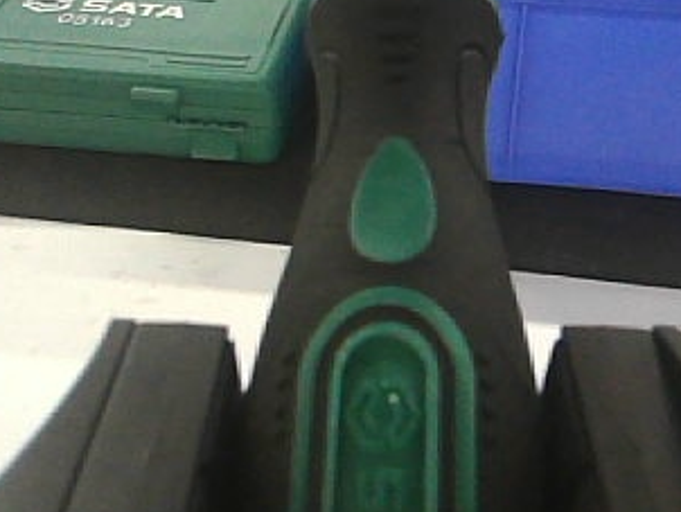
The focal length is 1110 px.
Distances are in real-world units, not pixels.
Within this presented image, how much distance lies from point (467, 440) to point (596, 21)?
712 mm

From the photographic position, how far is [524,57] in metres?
0.787

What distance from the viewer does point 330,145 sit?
118mm

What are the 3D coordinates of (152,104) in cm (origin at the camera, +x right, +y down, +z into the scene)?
(-14.5, -11.6, 85.8)

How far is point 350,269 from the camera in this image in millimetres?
102

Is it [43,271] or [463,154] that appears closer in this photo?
[463,154]

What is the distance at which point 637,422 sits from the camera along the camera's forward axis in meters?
0.094

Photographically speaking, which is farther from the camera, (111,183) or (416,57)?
(111,183)

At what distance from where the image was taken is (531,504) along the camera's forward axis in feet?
0.320

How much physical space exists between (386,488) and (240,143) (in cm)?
78.7

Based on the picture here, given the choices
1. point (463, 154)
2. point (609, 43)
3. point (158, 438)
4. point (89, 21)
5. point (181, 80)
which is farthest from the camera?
point (89, 21)

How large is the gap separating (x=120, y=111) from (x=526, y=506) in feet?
2.640

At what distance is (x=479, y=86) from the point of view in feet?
0.397

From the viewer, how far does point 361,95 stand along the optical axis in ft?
0.379

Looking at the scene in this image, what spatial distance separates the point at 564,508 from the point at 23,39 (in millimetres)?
867

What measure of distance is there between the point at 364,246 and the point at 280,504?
0.077ft

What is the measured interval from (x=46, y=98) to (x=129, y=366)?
81.1 cm

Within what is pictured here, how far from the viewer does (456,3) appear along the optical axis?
116mm

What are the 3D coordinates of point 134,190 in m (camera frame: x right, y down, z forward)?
(-0.161, -0.052, 0.881)

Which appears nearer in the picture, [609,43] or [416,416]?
[416,416]

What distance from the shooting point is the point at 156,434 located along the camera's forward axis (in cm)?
9.2

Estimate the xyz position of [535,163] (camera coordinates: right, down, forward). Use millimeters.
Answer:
(148, -69, 839)

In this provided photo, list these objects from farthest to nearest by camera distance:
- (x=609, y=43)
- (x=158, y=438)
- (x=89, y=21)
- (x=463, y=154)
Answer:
(x=89, y=21), (x=609, y=43), (x=463, y=154), (x=158, y=438)
